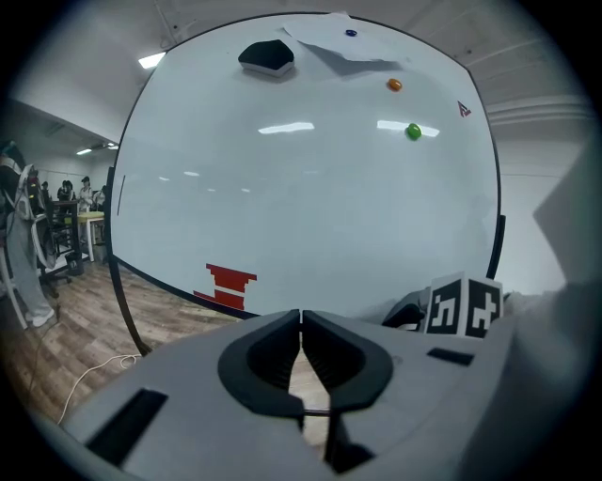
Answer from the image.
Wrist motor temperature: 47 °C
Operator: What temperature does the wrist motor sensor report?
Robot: 47 °C
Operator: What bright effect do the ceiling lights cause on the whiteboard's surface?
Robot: Glare reflections
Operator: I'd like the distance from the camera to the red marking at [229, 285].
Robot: Looking through the camera, the red marking at [229, 285] is about 24.4 centimeters away.
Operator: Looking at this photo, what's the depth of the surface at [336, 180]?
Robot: As far as I can tell, the surface at [336, 180] is 20.7 centimeters from the camera.
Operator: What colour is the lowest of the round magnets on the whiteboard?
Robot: Green
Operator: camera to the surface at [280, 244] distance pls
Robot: The image puts the surface at [280, 244] at a depth of 22.7 centimeters.
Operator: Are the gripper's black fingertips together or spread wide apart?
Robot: The fingertips are together, with the gripper closed.
